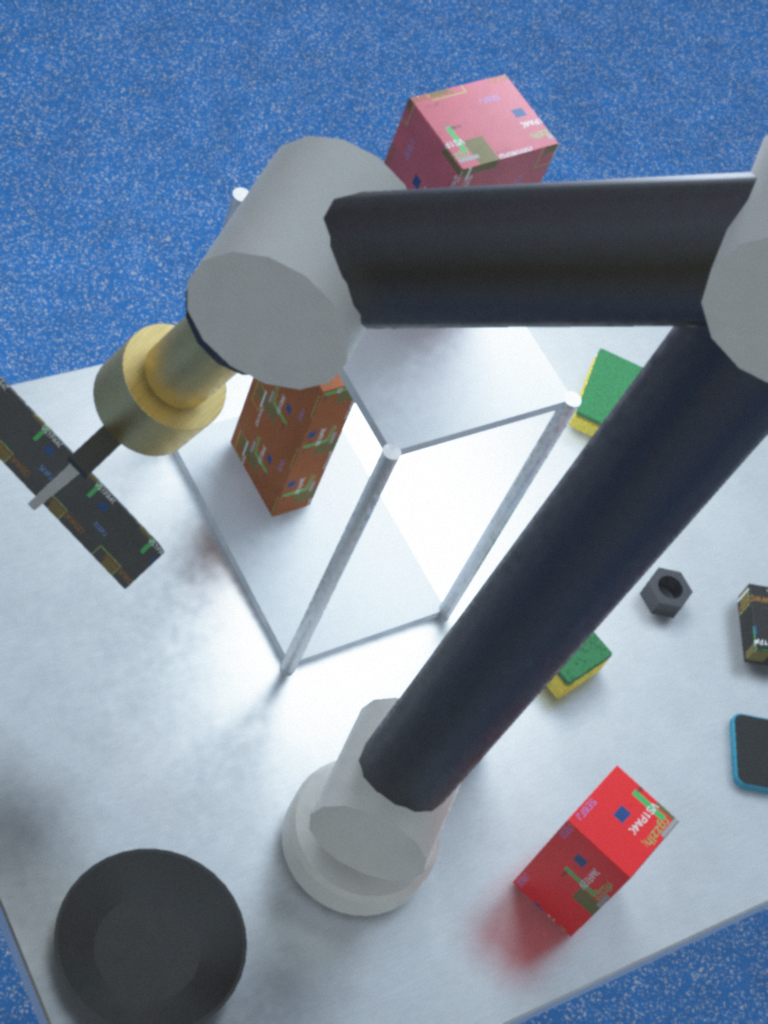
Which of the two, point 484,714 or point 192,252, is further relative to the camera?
point 192,252

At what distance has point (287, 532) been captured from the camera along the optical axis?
154.7 centimetres

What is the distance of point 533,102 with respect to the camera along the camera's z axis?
9.948 ft

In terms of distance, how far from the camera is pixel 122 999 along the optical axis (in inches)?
50.73

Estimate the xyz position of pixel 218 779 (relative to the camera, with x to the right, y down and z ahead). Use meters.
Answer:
(-0.132, 0.213, 1.412)

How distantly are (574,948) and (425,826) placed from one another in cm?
22.0

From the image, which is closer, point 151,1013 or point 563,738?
point 151,1013

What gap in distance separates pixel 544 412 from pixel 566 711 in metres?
0.347

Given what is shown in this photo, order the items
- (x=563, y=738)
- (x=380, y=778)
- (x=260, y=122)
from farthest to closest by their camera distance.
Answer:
(x=260, y=122) → (x=563, y=738) → (x=380, y=778)

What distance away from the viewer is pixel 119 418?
1061mm

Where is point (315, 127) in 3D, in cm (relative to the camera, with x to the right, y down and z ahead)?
(-11.0, -62.0, 285.3)

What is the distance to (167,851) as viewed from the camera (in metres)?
1.342

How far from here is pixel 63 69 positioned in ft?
9.089

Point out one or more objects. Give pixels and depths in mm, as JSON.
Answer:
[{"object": "nut", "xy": [672, 586], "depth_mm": 1633}, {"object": "plate", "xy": [150, 939], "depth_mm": 1321}]

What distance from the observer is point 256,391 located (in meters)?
1.507

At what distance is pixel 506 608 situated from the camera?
106.4 centimetres

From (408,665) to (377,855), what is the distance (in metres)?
0.247

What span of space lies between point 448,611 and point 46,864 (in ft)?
1.354
